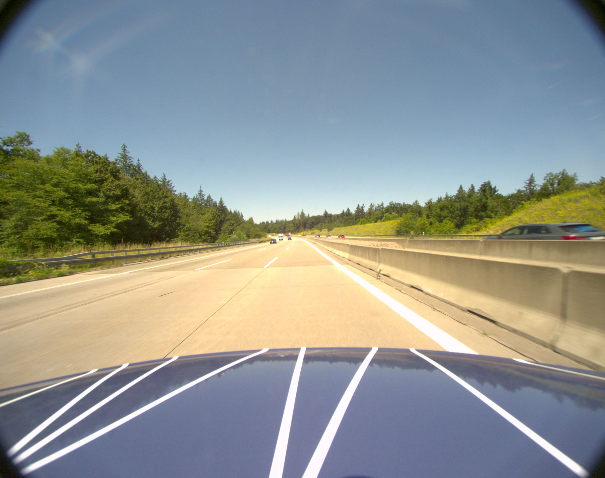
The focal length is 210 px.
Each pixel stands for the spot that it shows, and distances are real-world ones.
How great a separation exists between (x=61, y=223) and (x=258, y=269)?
74.7ft

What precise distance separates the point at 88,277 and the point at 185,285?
24.0 feet

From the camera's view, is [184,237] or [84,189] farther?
[184,237]

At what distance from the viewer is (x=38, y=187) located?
1908 cm

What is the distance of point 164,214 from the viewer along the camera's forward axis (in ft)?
107

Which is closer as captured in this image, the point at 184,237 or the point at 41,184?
the point at 41,184

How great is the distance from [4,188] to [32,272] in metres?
18.6

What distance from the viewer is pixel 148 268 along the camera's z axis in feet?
45.9

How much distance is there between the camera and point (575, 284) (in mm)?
5523

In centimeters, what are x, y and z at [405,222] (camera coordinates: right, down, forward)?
(2953, -559, 6158)

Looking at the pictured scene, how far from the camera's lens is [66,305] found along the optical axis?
617cm

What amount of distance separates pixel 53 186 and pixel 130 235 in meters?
7.44

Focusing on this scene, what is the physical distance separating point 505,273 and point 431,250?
453 cm

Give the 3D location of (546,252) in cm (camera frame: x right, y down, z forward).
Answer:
(718, 32, 629)

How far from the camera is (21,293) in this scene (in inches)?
316

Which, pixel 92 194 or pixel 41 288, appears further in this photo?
pixel 92 194

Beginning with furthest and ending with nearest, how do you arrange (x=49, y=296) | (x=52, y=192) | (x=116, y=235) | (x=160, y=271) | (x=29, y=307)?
(x=116, y=235), (x=52, y=192), (x=160, y=271), (x=49, y=296), (x=29, y=307)

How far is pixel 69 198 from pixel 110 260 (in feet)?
41.0

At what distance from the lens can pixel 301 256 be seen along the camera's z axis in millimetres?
18652

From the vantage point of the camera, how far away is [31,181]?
18.7 m

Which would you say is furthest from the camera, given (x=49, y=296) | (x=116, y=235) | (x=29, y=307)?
(x=116, y=235)

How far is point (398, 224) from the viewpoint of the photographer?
234 ft

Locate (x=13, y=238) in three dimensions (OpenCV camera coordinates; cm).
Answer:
(-2573, -25, 1881)
